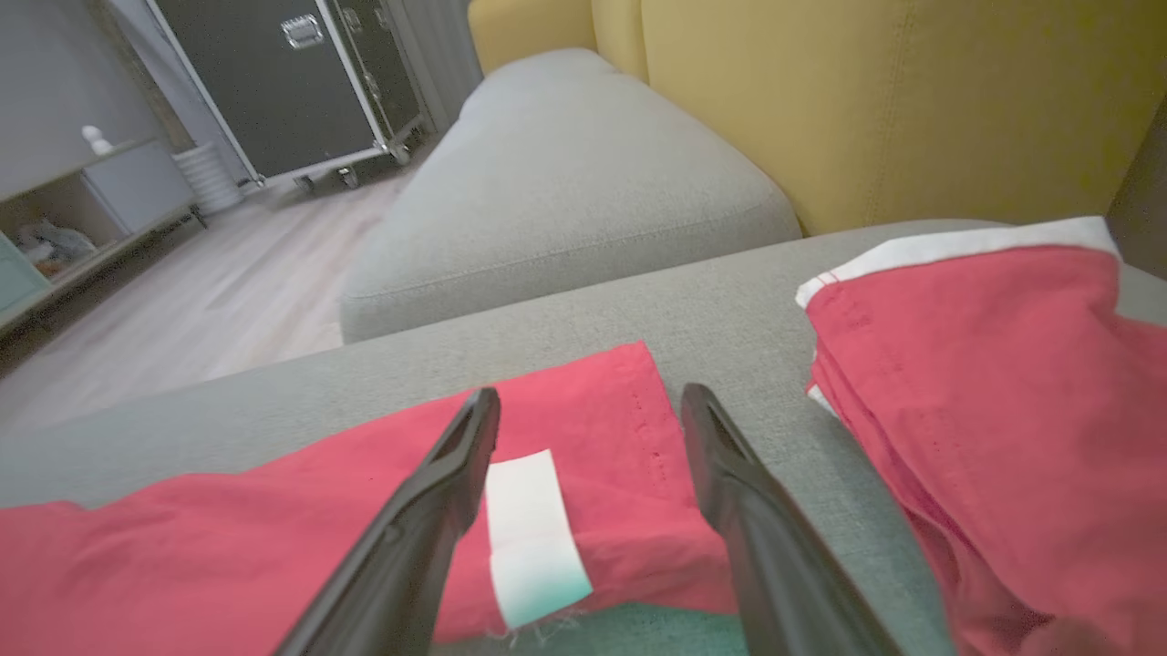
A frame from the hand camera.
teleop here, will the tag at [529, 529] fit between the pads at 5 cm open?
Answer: Yes
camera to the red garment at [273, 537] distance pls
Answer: 17 cm
